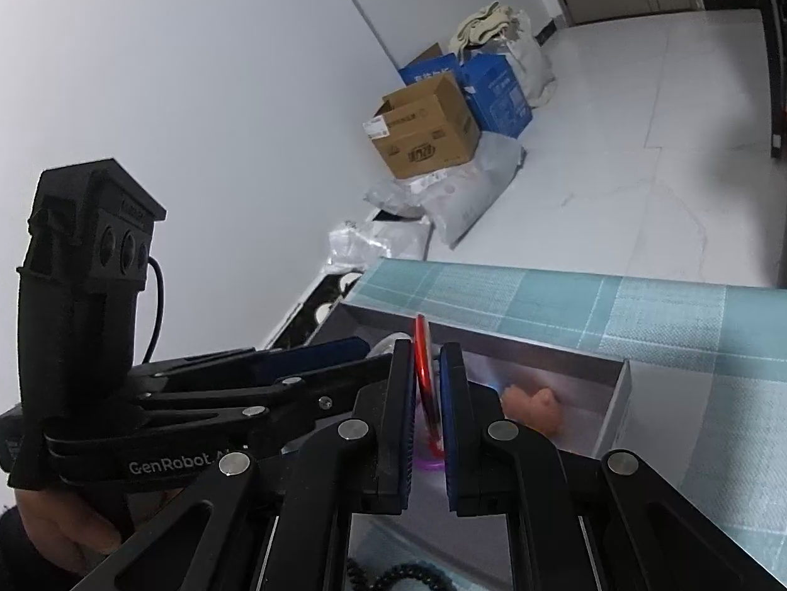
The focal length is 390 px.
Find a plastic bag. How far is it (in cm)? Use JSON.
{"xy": [356, 244], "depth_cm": 105.4}
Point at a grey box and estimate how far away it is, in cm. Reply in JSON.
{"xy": [590, 387], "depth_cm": 15.5}
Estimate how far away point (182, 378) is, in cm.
14.3
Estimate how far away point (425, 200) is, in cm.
103.3
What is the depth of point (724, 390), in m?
0.142
